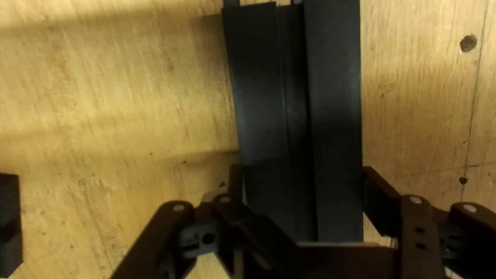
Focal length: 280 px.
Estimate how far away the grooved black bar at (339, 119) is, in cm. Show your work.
Actual span ~ 2.5 cm
Edges: (310, 121), (361, 119)
Apparent span = sqrt((361 - 310)**2 + (121 - 119)**2) = 51 px
Distance from the camera = focal length * actual span / apparent span = 280 * 2.5 / 51 = 13.7 cm
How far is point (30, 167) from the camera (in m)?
0.169
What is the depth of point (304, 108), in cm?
14.9
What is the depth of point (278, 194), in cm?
15.6
